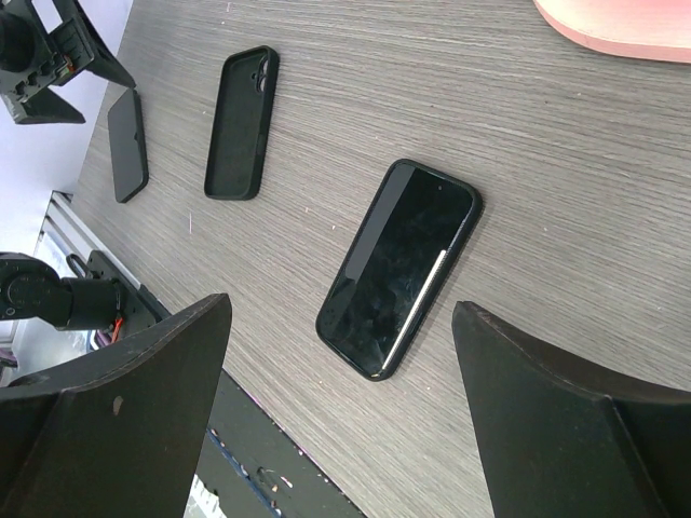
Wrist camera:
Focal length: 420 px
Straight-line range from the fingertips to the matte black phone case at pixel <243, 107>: 339 millimetres.
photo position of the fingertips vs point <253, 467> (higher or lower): Higher.
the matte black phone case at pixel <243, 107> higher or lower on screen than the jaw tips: Higher.
